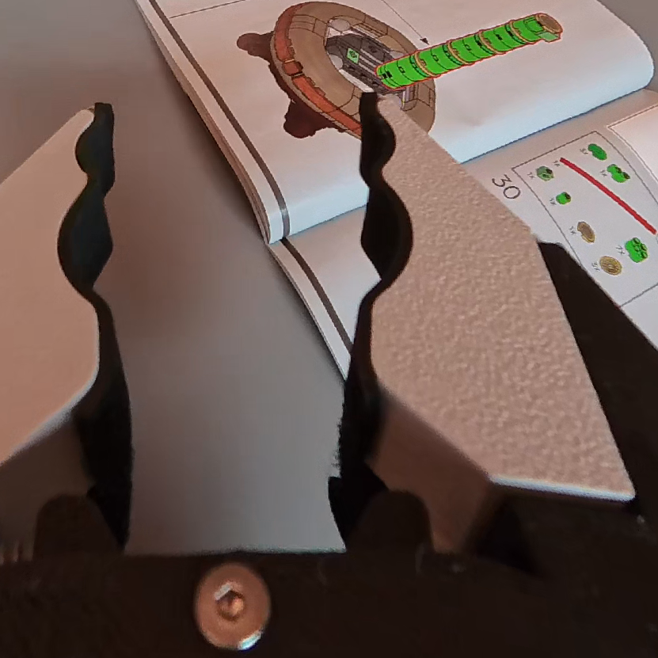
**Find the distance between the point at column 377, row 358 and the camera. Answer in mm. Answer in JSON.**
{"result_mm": 80}

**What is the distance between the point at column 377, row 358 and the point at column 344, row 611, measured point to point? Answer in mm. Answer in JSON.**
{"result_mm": 29}

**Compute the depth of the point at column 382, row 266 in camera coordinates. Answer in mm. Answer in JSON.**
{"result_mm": 111}

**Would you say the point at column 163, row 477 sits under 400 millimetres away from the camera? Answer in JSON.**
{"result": true}

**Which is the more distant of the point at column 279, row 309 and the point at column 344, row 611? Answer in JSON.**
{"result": "point at column 279, row 309"}

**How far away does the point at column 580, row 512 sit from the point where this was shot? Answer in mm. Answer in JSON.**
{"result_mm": 71}

